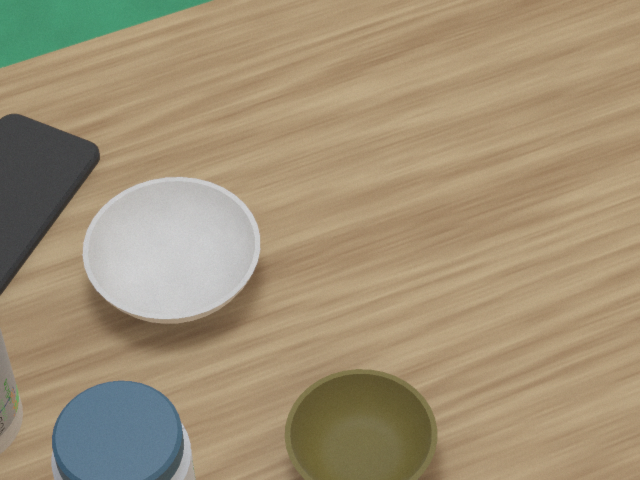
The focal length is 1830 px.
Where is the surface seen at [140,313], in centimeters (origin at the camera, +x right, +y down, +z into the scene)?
(-9.9, 4.1, 101.0)

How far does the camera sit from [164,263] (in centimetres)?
106.3

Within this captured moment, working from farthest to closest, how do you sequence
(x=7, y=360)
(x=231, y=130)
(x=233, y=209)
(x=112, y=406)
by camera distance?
1. (x=231, y=130)
2. (x=233, y=209)
3. (x=7, y=360)
4. (x=112, y=406)

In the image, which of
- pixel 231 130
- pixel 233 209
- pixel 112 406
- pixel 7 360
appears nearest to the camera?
pixel 112 406

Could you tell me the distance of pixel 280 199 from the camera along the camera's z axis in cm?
109.5

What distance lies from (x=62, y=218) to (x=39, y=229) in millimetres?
20

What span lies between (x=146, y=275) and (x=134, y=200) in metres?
0.045

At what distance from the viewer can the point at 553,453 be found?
98.5 cm

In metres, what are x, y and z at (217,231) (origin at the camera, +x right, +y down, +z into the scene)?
(-0.060, -0.005, 1.069)

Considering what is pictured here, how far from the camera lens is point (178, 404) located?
1009mm

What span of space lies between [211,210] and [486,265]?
0.535 ft

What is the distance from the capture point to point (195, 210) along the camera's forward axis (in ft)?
3.520

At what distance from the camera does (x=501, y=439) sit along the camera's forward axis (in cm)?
99.1

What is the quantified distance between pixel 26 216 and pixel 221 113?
0.141 m

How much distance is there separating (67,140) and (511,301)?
28.8 centimetres

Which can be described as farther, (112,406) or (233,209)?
(233,209)

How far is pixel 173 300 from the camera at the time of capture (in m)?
1.047

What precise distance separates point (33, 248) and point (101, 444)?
26.2 centimetres

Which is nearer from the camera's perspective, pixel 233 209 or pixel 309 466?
pixel 309 466

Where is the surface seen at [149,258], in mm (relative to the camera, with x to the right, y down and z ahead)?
(-99, 11, 1065)

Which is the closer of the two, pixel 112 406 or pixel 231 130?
pixel 112 406

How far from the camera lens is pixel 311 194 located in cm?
109.7

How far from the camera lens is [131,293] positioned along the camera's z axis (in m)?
1.048
